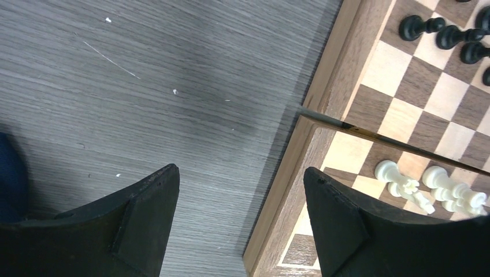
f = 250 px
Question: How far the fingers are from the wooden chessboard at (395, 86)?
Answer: about 0.124 meters

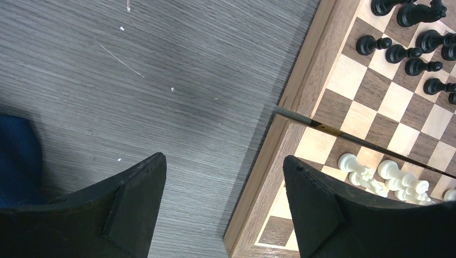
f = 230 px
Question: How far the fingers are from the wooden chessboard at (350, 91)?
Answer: about 0.128 meters

